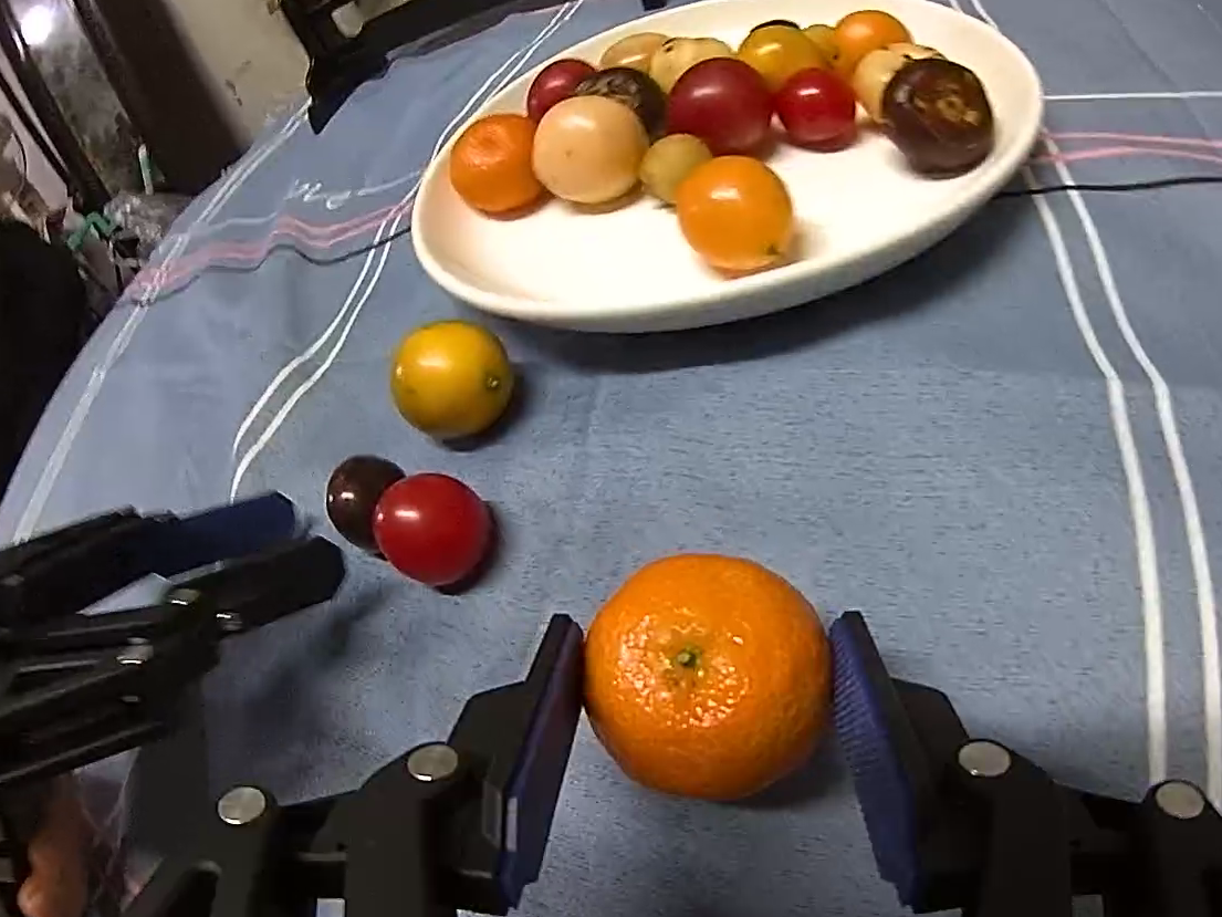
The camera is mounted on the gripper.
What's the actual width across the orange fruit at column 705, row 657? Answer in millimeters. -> 41
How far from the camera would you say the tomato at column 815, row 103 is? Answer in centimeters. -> 23.1
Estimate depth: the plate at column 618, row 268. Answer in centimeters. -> 23.4
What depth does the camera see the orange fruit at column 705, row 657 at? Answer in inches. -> 4.0
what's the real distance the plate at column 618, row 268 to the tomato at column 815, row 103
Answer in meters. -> 0.099
